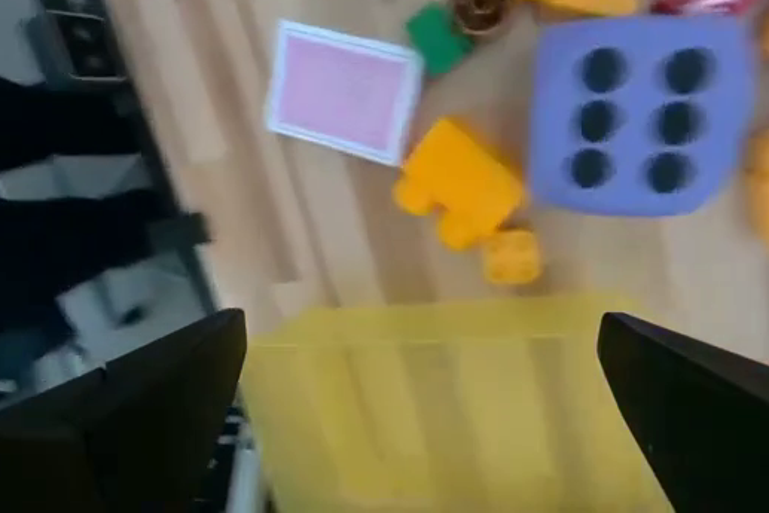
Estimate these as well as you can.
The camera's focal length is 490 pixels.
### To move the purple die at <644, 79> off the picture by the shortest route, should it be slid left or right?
Right.

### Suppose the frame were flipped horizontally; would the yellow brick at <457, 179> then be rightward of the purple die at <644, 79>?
Yes.

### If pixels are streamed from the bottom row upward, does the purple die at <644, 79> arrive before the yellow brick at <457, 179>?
No.

